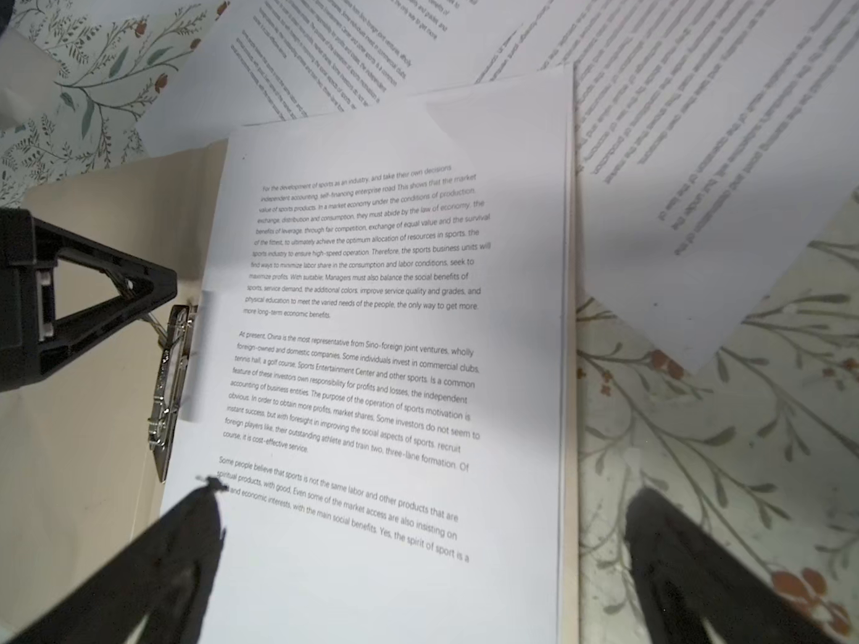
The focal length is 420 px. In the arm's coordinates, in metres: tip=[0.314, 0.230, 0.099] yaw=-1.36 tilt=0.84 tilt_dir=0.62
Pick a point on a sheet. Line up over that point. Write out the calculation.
Sheet: pixel (382, 371)
Going straight down, the gripper lands at: (507, 465)
Error right in the picture ≈ -0.058 m
Error up in the picture ≈ 0.037 m
Picture right, in the arm's axes = (cos(yaw), sin(yaw)) = (cos(-1.36), sin(-1.36)) = (0.209, -0.978)
Picture up, in the arm's axes = (-sin(yaw), cos(yaw)) = (0.978, 0.209)
Move = error right × picture right + error up × picture up = -0.058 × (0.209, -0.978) + 0.037 × (0.978, 0.209) = (0.024, 0.064) m
Goal = tip + move = (0.314, 0.230) + (0.024, 0.064) = (0.338, 0.294) m
Length of the move = √(0.024² + 0.064²) = 0.068 m
Lined up to begin with (within 0.02 m)? 0.068 ≥ 0.02, so no
